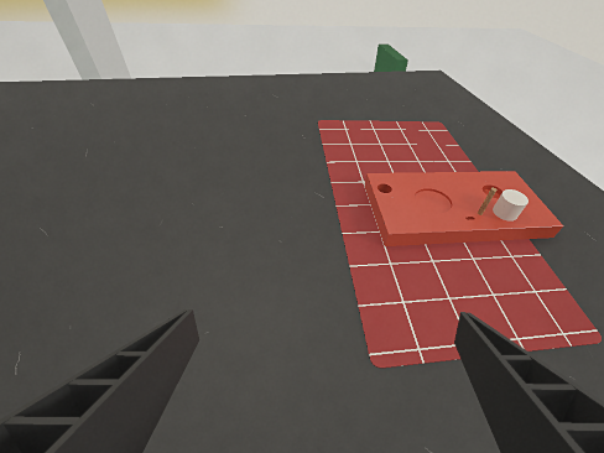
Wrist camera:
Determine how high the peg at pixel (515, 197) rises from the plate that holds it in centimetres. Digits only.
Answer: 2.3
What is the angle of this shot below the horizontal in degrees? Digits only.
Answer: 44
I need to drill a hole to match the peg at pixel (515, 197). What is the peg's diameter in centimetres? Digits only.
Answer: 2.8
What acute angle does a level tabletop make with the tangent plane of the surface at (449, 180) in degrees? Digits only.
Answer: 0
